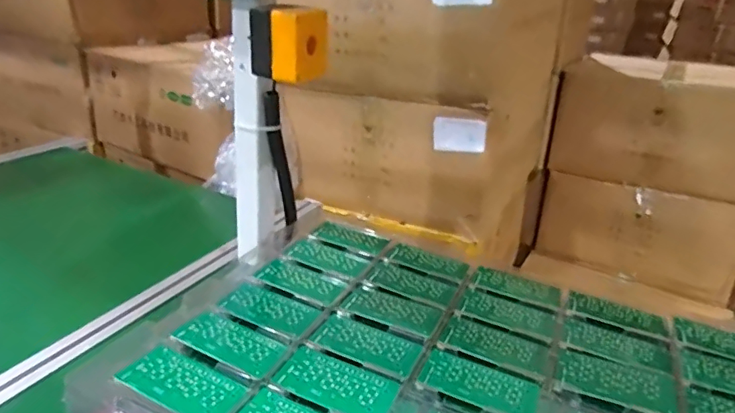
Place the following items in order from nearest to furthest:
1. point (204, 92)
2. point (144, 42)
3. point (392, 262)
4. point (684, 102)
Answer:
point (392, 262)
point (204, 92)
point (684, 102)
point (144, 42)

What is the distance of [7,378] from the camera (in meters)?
0.546

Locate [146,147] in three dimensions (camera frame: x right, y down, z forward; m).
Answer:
(-0.605, -0.161, 1.451)

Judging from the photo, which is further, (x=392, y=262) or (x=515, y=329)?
(x=392, y=262)

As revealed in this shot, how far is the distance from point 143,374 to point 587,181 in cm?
136.5

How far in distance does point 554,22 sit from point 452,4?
43.9 centimetres

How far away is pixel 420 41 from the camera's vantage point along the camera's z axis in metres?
0.996

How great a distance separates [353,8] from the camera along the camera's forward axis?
1.023 meters

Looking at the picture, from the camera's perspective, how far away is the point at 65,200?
922 mm

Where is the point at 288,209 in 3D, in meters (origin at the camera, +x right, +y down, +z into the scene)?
(-0.115, 0.005, 0.780)

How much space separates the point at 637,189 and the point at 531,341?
1073 mm

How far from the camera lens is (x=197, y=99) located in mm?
1163

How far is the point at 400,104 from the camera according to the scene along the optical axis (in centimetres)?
109.1

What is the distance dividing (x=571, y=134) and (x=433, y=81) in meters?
0.660

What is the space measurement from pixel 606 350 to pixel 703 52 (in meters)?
2.240

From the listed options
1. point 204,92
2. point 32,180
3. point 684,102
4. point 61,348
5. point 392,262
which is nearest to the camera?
point 61,348

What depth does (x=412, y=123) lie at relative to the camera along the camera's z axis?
109.1 centimetres

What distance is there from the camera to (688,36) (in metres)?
2.332

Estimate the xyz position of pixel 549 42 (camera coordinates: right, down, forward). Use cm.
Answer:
(42.7, -38.4, 129.0)

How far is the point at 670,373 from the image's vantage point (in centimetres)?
54.5

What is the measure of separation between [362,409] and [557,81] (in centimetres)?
121.1

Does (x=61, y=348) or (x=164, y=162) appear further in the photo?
(x=164, y=162)

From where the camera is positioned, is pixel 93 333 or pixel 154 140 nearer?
pixel 93 333
